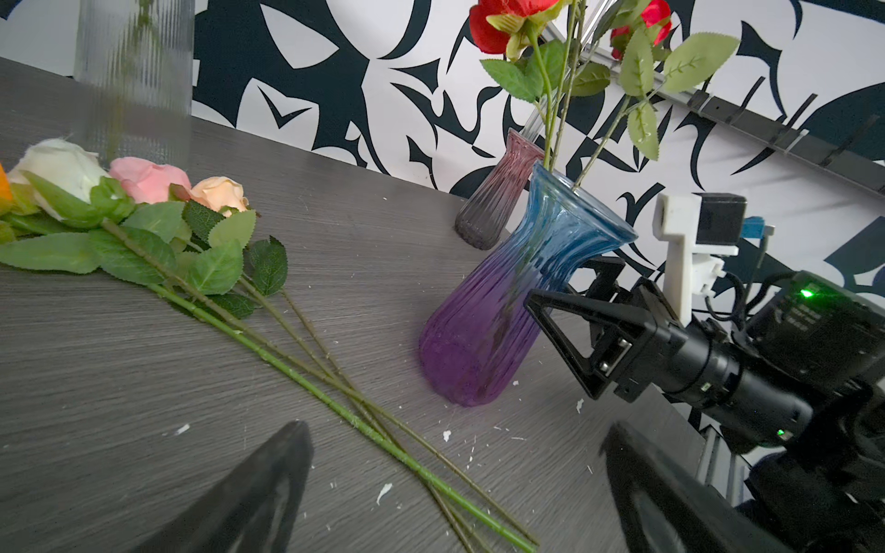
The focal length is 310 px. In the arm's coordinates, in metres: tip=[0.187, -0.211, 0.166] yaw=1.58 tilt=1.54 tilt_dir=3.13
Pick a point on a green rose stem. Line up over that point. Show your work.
Green rose stem: pixel (431, 479)
Going straight down, the gripper lands: below the picture
Error right in the picture ≈ 0.069 m
Error up in the picture ≈ 0.077 m
Picture right, in the arm's axes = (cos(yaw), sin(yaw)) = (cos(1.58), sin(1.58)) = (-0.009, 1.000)
Picture up, in the arm's axes = (-sin(yaw), cos(yaw)) = (-1.000, -0.009)
Move = error right × picture right + error up × picture up = 0.069 × (-0.009, 1.000) + 0.077 × (-1.000, -0.009) = (-0.078, 0.068) m
Goal = tip + move = (0.187, -0.211) + (-0.078, 0.068) = (0.109, -0.143) m
Length of the move = √((-0.078)² + 0.068²) = 0.103 m
Lined up before moving (within 0.02 m)? 0.103 ≥ 0.02, so no
